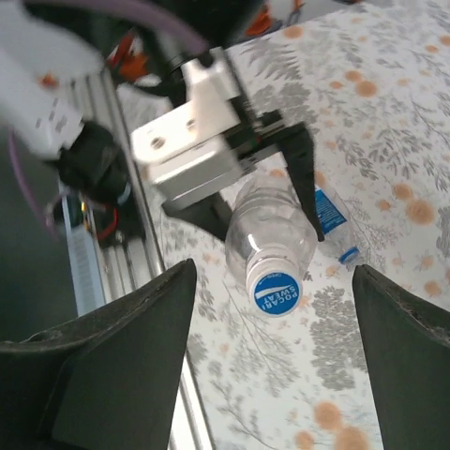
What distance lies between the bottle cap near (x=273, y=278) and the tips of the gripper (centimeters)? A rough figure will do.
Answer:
5
